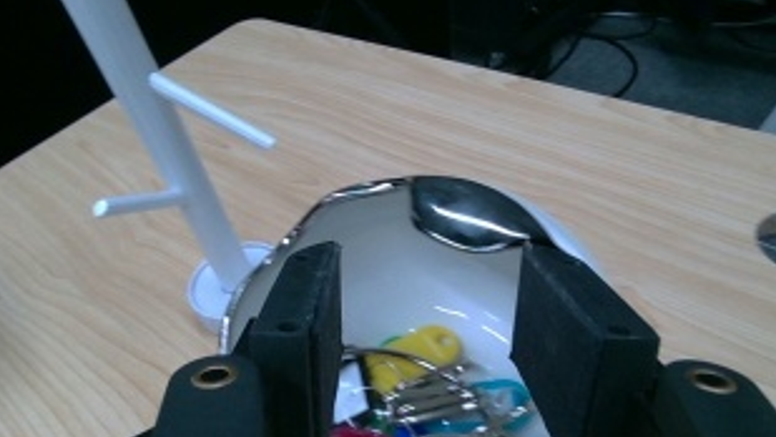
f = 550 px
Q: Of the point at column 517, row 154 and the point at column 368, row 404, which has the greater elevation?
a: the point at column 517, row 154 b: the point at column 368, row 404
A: b
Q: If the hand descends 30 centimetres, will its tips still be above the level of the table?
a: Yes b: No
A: b
